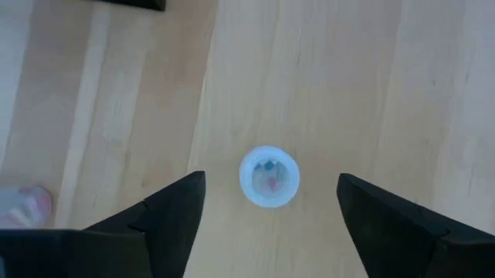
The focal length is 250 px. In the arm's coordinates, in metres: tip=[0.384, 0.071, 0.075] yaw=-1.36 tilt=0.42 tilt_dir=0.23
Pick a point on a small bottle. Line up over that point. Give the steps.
Small bottle: pixel (25, 201)
Going straight down, the gripper lands at: (269, 180)
Error right in the image ≈ -0.170 m
Error up in the image ≈ -0.018 m
Image right, in the arm's axes = (cos(yaw), sin(yaw)) = (cos(-1.36), sin(-1.36)) = (0.209, -0.978)
Image up, in the arm's axes = (-sin(yaw), cos(yaw)) = (0.978, 0.209)
Move = error right × image right + error up × image up = -0.170 × (0.209, -0.978) + (-0.018) × (0.978, 0.209) = (-0.053, 0.162) m
Target = tip + move = (0.384, 0.071) + (-0.053, 0.162) = (0.331, 0.233) m
Length of the move = √((-0.053)² + 0.162²) = 0.170 m
Already lined up (within 0.02 m)? 0.170 ≥ 0.02, so no
